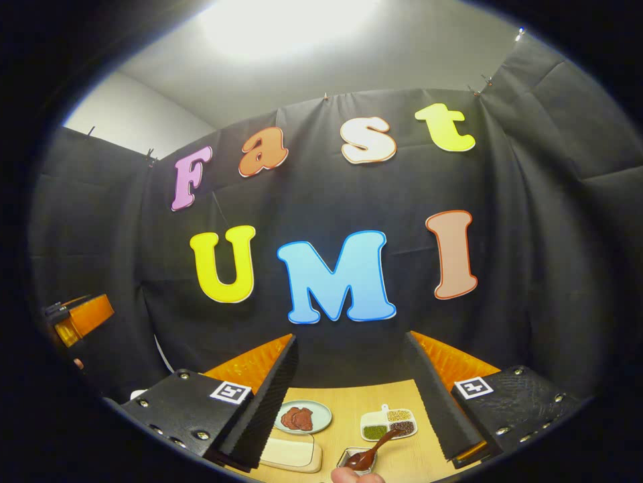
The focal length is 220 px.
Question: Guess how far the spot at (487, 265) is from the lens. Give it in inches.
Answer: 20.5 in

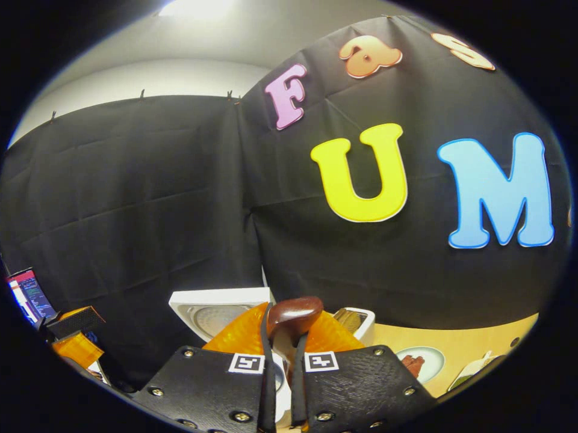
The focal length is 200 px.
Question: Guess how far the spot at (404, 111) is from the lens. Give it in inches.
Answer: 14.3 in

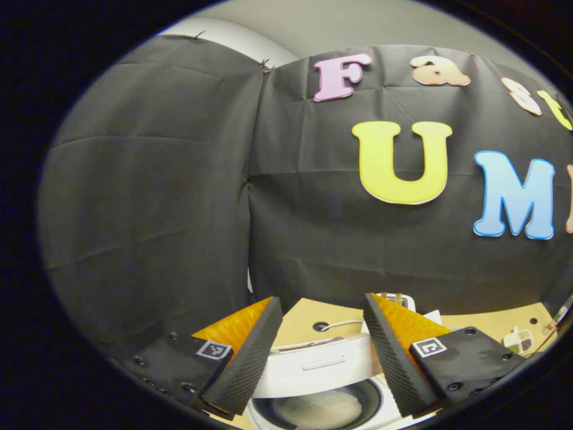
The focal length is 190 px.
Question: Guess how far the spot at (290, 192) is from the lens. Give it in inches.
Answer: 29.3 in

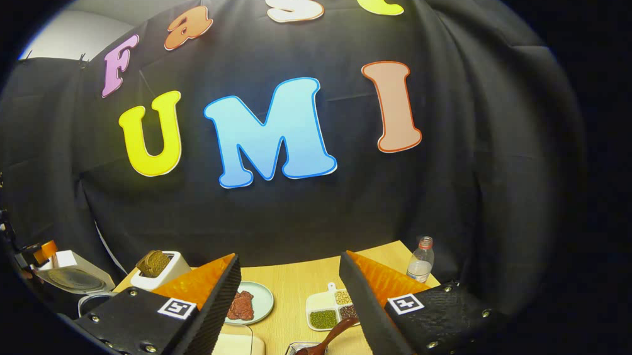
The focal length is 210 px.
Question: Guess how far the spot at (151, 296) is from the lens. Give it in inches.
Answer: 2.1 in

